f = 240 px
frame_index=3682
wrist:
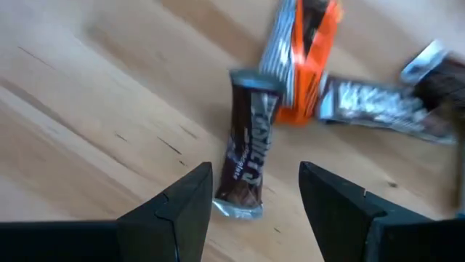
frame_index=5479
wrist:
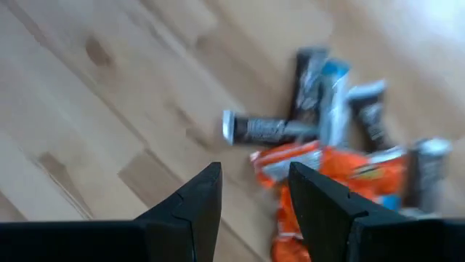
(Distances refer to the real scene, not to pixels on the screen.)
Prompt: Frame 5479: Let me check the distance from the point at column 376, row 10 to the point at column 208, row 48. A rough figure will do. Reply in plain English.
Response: The distance of the point at column 376, row 10 from the point at column 208, row 48 is about 178 mm.

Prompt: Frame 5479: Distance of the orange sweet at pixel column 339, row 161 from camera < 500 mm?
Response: yes

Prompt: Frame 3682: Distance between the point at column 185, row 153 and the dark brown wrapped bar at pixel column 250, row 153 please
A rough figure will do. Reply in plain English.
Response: The Euclidean distance from the point at column 185, row 153 to the dark brown wrapped bar at pixel column 250, row 153 measures 41 mm.

